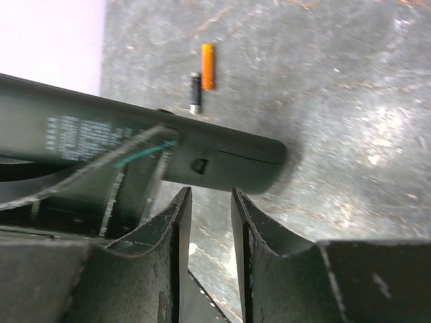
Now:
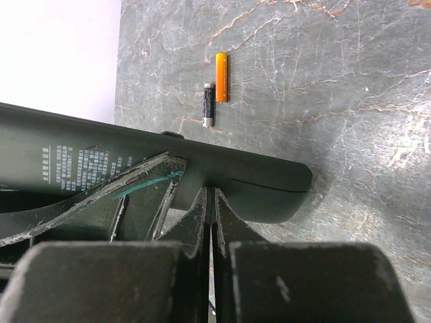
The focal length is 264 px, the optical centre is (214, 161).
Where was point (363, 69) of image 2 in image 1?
[333, 53]
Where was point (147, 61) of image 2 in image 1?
[134, 55]
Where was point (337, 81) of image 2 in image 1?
[312, 64]
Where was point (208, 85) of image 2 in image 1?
[195, 74]
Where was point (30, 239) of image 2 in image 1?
[35, 202]
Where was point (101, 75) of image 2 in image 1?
[84, 70]
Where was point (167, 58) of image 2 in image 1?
[154, 52]
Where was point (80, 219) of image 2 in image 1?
[81, 185]
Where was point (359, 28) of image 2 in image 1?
[330, 19]
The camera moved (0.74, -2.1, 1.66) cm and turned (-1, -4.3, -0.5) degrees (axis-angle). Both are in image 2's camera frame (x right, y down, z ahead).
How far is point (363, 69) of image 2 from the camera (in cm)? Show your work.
In image 1: (333, 53)
Lens distortion: small
Without the rotation = (333, 53) rotated by (1, 4.3, 0.5) degrees = (360, 44)
Parallax in y = 44 - 69 = -25 px
Pixels from centre = 44 - 161 = -117 px
Depth = (focal length · move down - pixels from centre · move ahead) / parallax = (264 · (-2.1) - (-117) · 1.66) / (-25) = (-554.4 - (-194.22)) / (-25) = -360.18 / (-25) = 14.4 cm
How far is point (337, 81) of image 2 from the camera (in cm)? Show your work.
In image 1: (312, 64)
Lens distortion: small
Without the rotation = (312, 64) rotated by (1, 4.3, 0.5) degrees = (337, 57)
Parallax in y = 57 - 81 = -24 px
Pixels from centre = 57 - 161 = -104 px
Depth = (focal length · move down - pixels from centre · move ahead) / parallax = (264 · (-2.1) - (-104) · 1.66) / (-24) = (-554.4 - (-172.64)) / (-24) = -381.76 / (-24) = 15.9 cm
